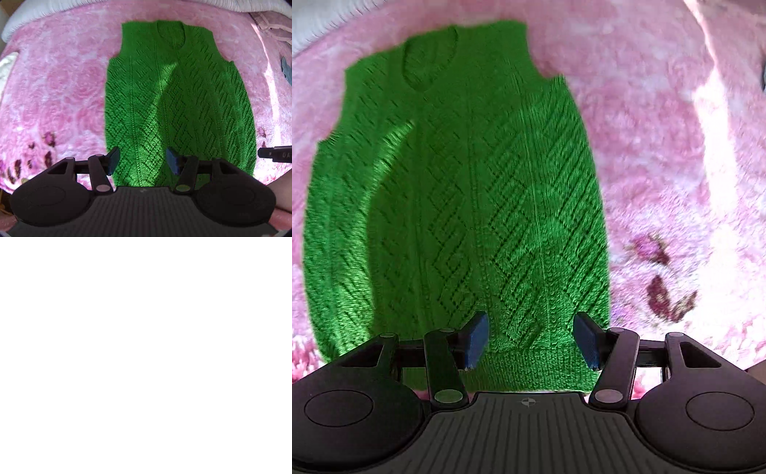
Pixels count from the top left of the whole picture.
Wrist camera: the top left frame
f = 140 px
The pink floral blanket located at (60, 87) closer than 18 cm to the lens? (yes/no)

no

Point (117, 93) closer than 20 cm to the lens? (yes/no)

no

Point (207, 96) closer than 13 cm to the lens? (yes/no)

no

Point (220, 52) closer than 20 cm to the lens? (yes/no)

no

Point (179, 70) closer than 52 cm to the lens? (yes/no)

yes

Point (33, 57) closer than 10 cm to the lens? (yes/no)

no

